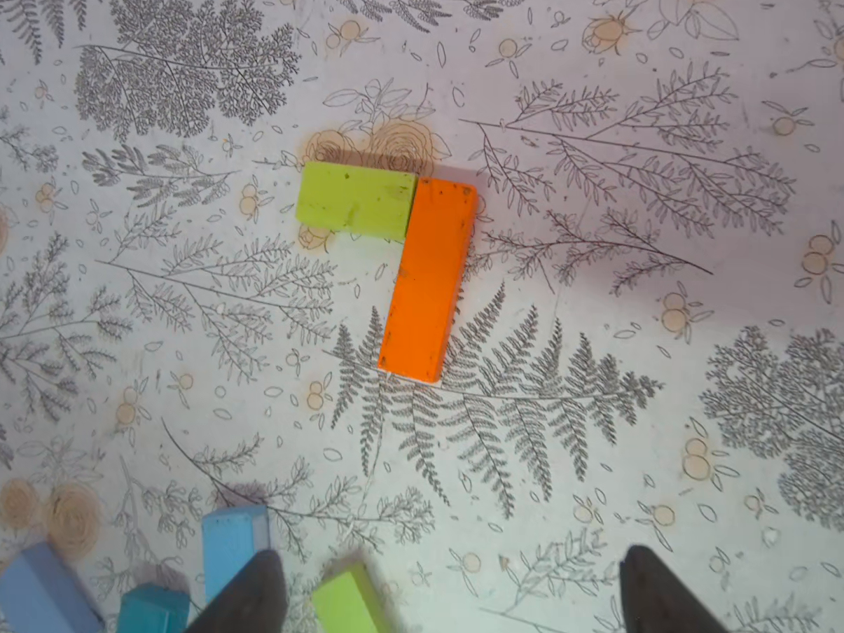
> What's the real length of the orange block @ x=440, y=225, longest dimension?
approx. 8.9 centimeters
> Tell me if the orange block @ x=440, y=225 would slide into a 1.6 centimeters opening without touching the sides. Return a boolean.
false
> Depth to the light blue block @ x=235, y=531, please.
approx. 23.2 centimeters
> How far is the light blue block @ x=235, y=531 located from the orange block @ x=440, y=225?
approx. 17.3 centimeters
